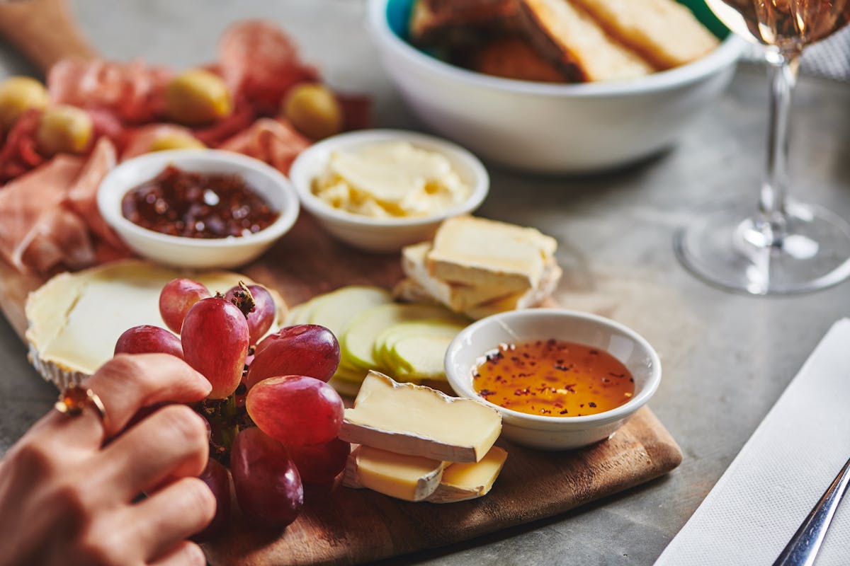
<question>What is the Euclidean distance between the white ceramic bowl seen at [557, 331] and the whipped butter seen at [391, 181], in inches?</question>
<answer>4.7</answer>
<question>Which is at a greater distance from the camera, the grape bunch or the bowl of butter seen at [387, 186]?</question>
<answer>bowl of butter</answer>
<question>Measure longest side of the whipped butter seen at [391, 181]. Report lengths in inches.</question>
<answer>2.5</answer>
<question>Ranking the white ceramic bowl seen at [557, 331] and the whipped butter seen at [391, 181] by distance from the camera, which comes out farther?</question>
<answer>whipped butter</answer>
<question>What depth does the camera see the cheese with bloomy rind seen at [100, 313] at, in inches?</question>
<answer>19.9</answer>
